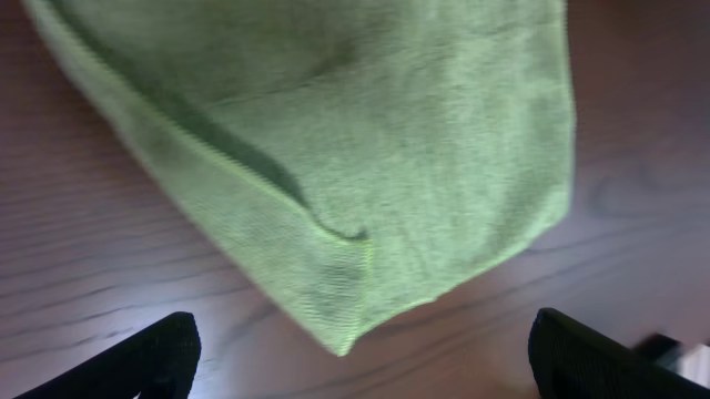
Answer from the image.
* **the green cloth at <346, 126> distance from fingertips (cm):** 12.9
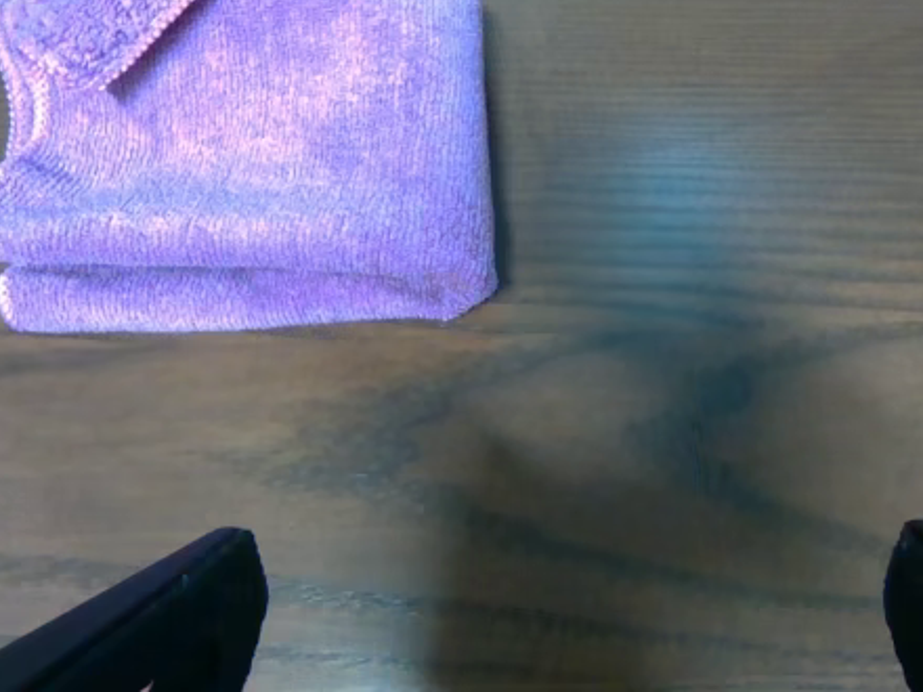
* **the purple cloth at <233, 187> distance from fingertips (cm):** 15.6
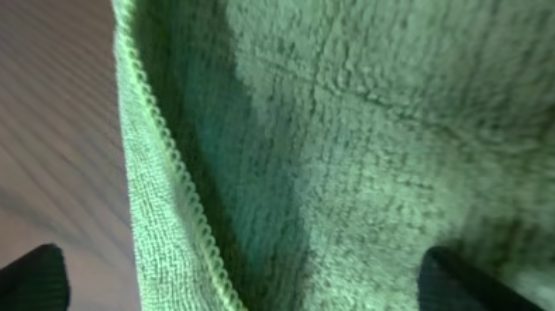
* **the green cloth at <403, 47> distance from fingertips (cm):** 5.8
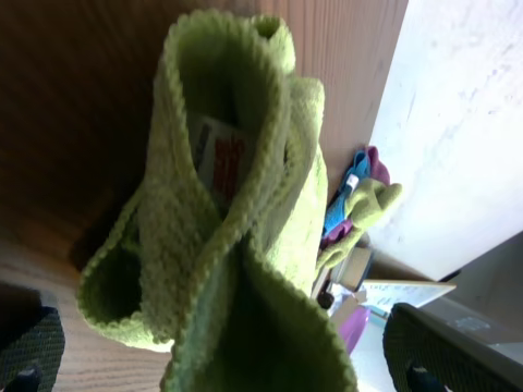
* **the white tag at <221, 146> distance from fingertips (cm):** 4.7
